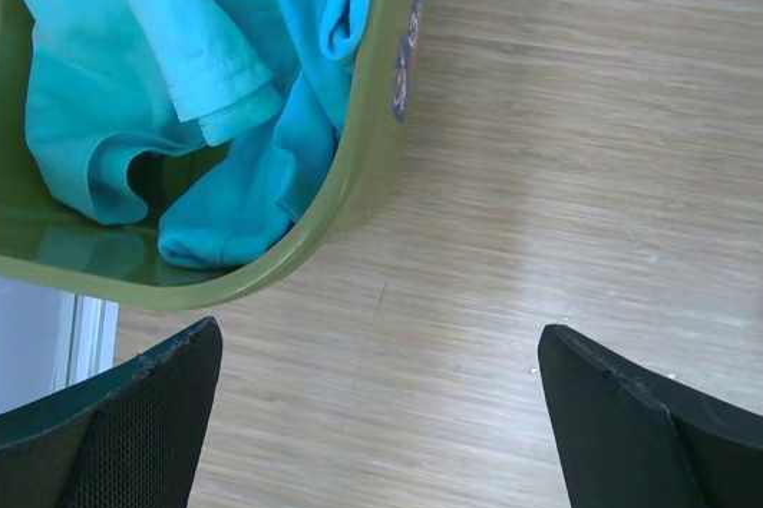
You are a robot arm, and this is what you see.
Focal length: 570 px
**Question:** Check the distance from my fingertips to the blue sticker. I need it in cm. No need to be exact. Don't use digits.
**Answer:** fifteen centimetres

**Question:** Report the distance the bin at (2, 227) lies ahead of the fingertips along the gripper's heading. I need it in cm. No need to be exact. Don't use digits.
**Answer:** eleven centimetres

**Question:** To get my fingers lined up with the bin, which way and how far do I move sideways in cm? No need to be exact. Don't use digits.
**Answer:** left: eighteen centimetres

